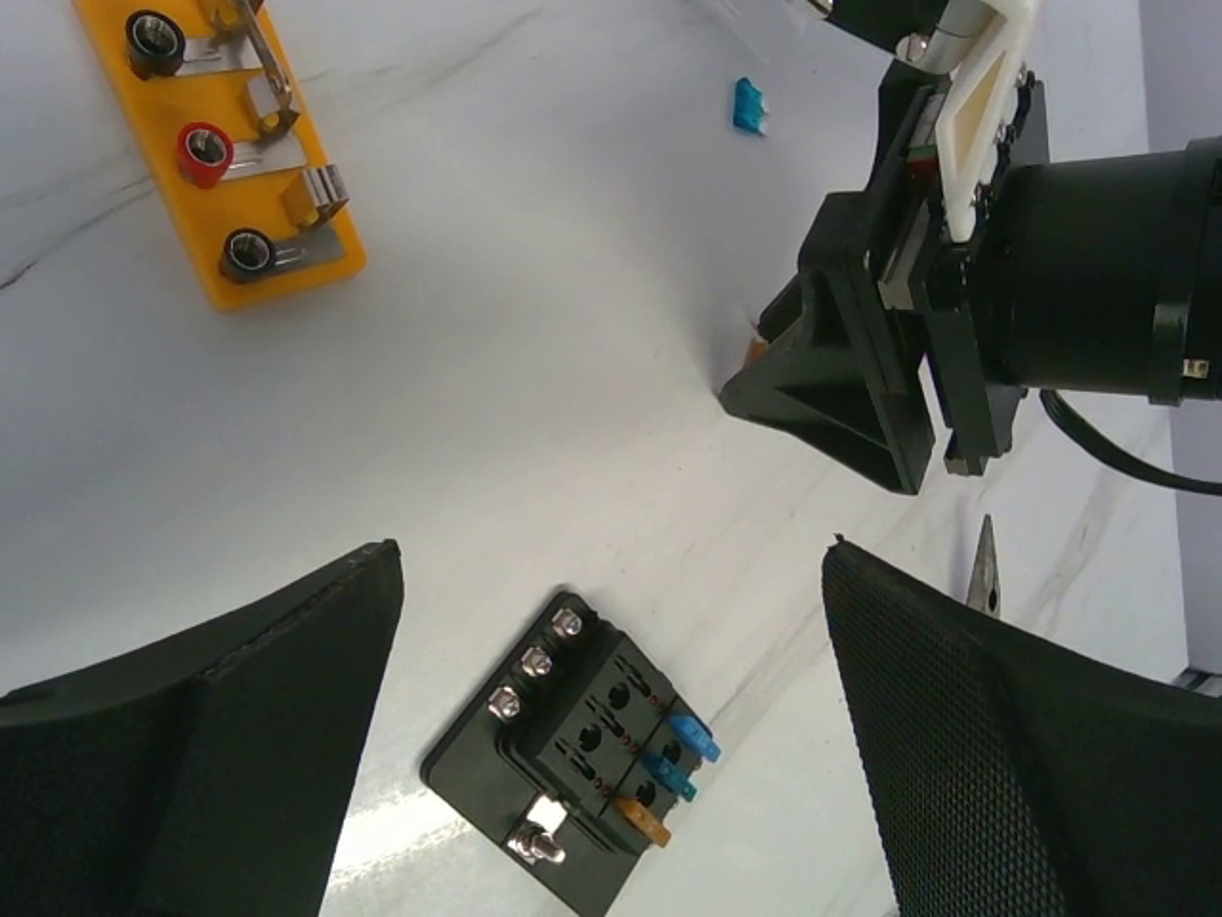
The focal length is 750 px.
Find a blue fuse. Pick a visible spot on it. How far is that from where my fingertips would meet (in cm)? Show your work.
Where the fingertips would meet: at (579, 552), depth ~ 15.0 cm
Blue fuse: at (690, 730), depth ~ 22.8 cm
Ahead = object depth - fingertip depth = 22.8 - 15.0 = 7.8 cm
Right of the fingertips ~ 3.0 cm
Down from the fingertips ~ 6.4 cm
Straight-line distance = sqrt(ahead**2 + right**2 + down**2) = sqrt(7.8**2 + 3.0**2 + 6.4**2) = 10.5 cm
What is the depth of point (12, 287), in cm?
15.6
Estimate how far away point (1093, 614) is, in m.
0.46
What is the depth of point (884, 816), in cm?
11.7
